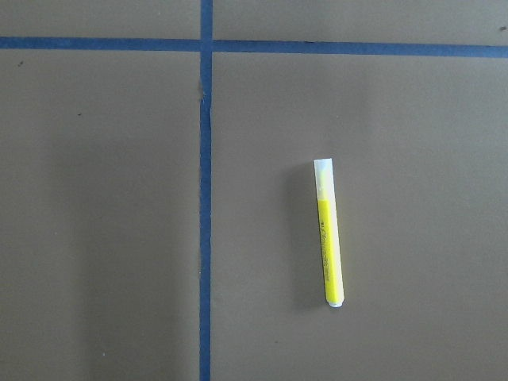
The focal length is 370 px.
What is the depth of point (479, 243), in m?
0.34
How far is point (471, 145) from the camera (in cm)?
33.1
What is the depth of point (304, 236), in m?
0.33
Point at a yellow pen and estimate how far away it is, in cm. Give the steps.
Location: (330, 235)
Edge pixels: (322, 158), (335, 307)
Size in pixels = √((335 - 322)² + (307 - 158)²) = 150 px
True size ≈ 13.4 cm
Distance from the camera = focal length × true size / size in pixels = 370 × 13.4 / 150 = 33.1 cm
